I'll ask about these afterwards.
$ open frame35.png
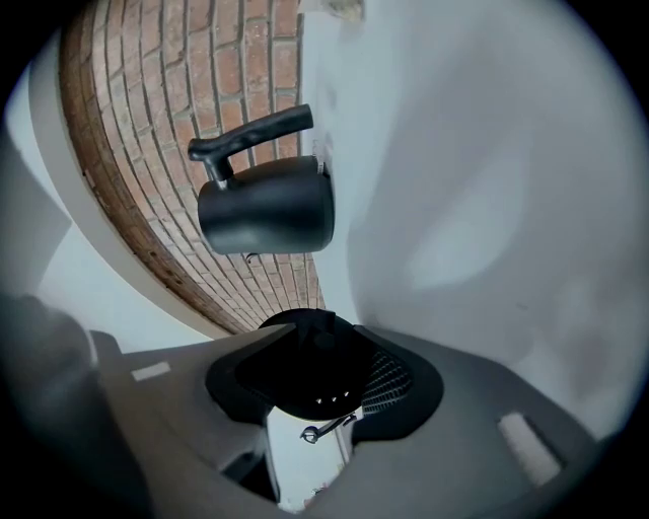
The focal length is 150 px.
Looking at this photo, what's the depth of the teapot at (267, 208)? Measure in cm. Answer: Depth: 13.7 centimeters.
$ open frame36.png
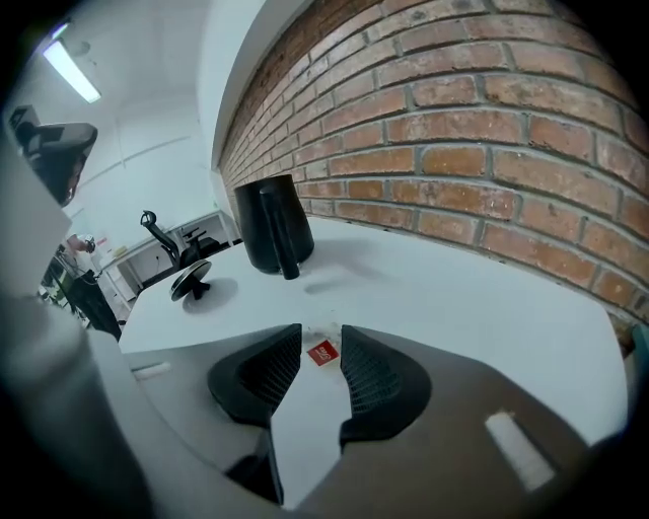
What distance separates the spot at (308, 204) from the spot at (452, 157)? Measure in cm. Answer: Roughly 42.4 centimeters in a straight line.
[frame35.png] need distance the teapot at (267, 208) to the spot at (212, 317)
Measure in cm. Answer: 101.4 centimeters
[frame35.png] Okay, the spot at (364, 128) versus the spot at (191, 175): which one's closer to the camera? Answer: I'd say the spot at (364, 128).
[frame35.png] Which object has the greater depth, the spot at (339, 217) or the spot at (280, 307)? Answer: The more distant is the spot at (280, 307).
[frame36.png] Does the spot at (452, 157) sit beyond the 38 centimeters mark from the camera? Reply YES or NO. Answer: NO
